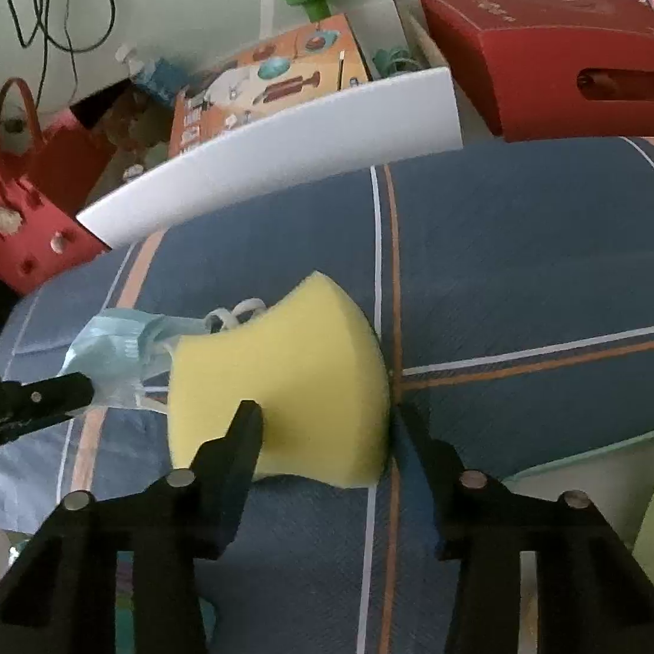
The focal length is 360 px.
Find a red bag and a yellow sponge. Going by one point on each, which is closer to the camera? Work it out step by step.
Red bag: at (36, 190), depth: about 29.5 cm
Yellow sponge: at (307, 360), depth: about 12.1 cm
Compare the depths: 12.1 < 29.5
Closer to the camera: yellow sponge
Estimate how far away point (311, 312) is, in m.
0.127
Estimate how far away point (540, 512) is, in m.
0.063
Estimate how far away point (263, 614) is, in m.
0.120
